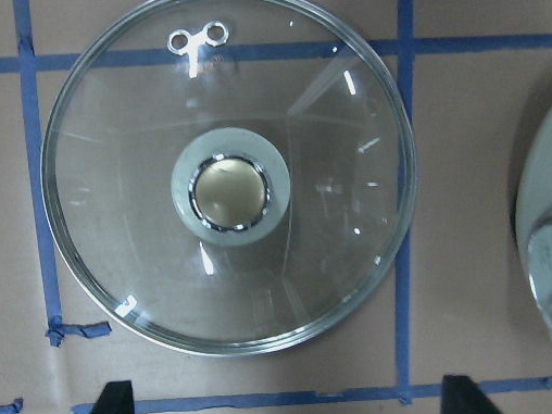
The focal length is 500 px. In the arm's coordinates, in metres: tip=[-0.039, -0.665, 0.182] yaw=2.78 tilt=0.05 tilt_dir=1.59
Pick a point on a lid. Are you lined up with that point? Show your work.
Lid: at (227, 166)
Where the gripper would land: (257, 256)
Gap right in the picture ≈ -0.019 m
Gap up in the picture ≈ 0.064 m
Picture right, in the arm's axes = (cos(yaw), sin(yaw)) = (cos(2.78), sin(2.78)) = (-0.935, 0.354)
Picture up, in the arm's axes = (-sin(yaw), cos(yaw)) = (-0.354, -0.935)
Move = gap right * picture right + gap up * picture up = -0.019 * (-0.935, 0.354) + 0.064 * (-0.354, -0.935) = (-0.005, -0.067) m
New position = tip + move = (-0.039, -0.665) + (-0.005, -0.067) = (-0.044, -0.732) m
Distance to move = sqrt((-0.005)^2 + (-0.067)^2) = 0.067 m
Lined up (within 0.02 m)? 0.067 >= 0.02, so no
